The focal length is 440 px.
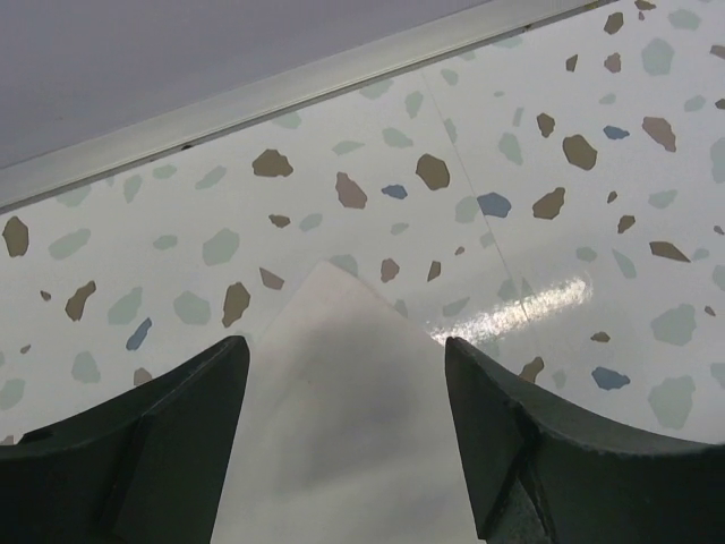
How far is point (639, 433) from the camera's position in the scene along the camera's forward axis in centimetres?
7.5

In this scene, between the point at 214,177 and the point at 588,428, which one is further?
the point at 214,177

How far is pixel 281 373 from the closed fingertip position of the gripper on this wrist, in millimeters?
59

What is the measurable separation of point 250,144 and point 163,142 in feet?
0.15

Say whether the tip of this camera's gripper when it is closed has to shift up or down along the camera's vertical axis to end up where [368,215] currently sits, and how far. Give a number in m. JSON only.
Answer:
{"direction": "up", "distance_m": 0.052}

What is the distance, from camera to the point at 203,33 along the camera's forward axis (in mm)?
194

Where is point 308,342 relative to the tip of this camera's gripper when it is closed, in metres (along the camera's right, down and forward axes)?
(-0.019, 0.006, 0.049)

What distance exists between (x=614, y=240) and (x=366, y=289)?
116mm

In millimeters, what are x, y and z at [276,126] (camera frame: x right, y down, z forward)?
(-46, -74, 217)

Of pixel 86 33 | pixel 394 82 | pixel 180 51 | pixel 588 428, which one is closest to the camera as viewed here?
pixel 588 428

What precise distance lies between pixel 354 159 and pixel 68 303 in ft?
0.49

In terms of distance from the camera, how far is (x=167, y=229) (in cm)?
21.0

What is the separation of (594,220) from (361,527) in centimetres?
17.0

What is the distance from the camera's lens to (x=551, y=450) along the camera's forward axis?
0.222 ft

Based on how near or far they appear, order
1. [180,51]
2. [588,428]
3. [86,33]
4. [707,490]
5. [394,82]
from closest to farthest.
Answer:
[707,490] → [588,428] → [86,33] → [180,51] → [394,82]

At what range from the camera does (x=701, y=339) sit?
19.2cm

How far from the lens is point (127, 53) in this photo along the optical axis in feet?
0.62

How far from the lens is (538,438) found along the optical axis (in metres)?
0.07

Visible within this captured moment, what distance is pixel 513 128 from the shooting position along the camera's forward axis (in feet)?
0.70

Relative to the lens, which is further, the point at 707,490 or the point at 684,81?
the point at 684,81

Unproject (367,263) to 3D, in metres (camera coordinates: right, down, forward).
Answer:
(-0.001, -0.006, 0.203)

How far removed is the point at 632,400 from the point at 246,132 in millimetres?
216

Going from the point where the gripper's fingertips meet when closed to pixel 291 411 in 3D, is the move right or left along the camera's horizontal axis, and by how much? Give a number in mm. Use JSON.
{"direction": "left", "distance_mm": 26}

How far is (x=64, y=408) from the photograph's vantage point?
195 mm

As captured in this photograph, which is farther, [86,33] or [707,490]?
[86,33]

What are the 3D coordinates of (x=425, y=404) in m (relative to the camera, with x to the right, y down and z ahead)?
(0.024, 0.055, 0.191)

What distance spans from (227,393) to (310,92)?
16.0 centimetres
